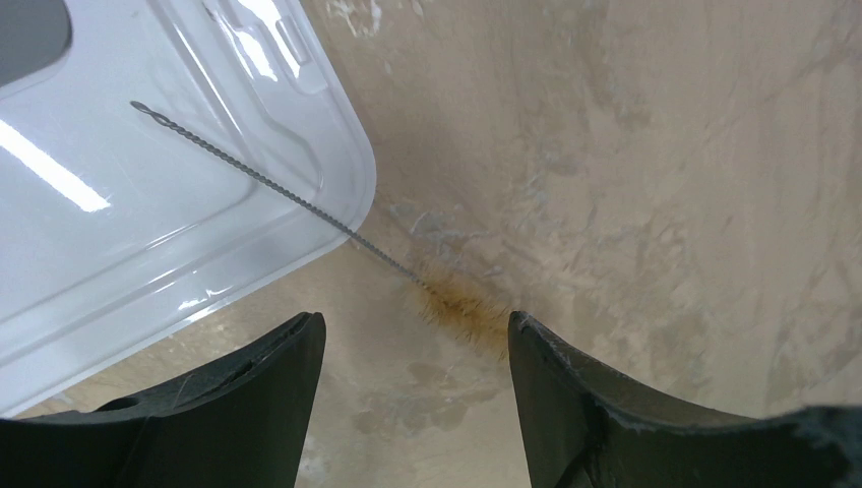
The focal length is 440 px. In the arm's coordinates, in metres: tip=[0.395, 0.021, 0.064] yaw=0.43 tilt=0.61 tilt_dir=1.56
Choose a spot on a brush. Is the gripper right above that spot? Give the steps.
Brush: at (321, 214)
Going straight down, the gripper lands at: (386, 273)
Offset right in the image: about -0.026 m
Offset up in the image: about 0.032 m
Image right, in the arm's axes = (cos(yaw), sin(yaw)) = (cos(0.43), sin(0.43)) = (0.909, 0.417)
Image up, in the arm's axes = (-sin(yaw), cos(yaw)) = (-0.417, 0.909)
Move = offset right * image right + offset up * image up = -0.026 * (0.909, 0.417) + 0.032 * (-0.417, 0.909) = (-0.037, 0.018) m
New position = tip + move = (0.395, 0.021) + (-0.037, 0.018) = (0.358, 0.039) m
Distance to move = sqrt((-0.037)^2 + 0.018^2) = 0.041 m
Lined up (within 0.02 m)? 0.041 >= 0.02, so no
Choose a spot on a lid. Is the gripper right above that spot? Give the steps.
Lid: at (151, 203)
Going straight down, the gripper lands at: (386, 273)
Offset right in the image: about -0.083 m
Offset up in the image: about 0.038 m
Image right, in the arm's axes = (cos(yaw), sin(yaw)) = (cos(0.43), sin(0.43)) = (0.909, 0.417)
Image up, in the arm's axes = (-sin(yaw), cos(yaw)) = (-0.417, 0.909)
Move = offset right * image right + offset up * image up = -0.083 * (0.909, 0.417) + 0.038 * (-0.417, 0.909) = (-0.091, 0.000) m
New position = tip + move = (0.395, 0.021) + (-0.091, 0.000) = (0.304, 0.021) m
Distance to move = sqrt((-0.091)^2 + 0.000^2) = 0.091 m
Lined up (within 0.02 m)? 0.091 >= 0.02, so no
